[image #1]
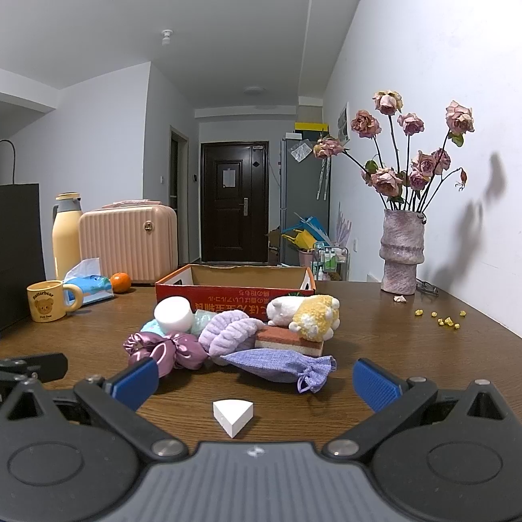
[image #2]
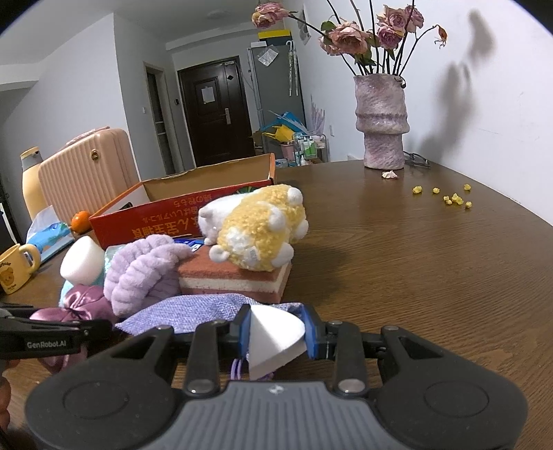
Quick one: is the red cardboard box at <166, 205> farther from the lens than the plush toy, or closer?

Farther.

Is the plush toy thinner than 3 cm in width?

No.

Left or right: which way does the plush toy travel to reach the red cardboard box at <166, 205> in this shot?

Left.

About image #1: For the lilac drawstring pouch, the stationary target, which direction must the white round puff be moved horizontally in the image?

Right.

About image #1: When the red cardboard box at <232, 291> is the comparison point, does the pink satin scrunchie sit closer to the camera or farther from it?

Closer.

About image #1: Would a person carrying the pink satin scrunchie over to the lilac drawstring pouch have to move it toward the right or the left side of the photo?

Right.

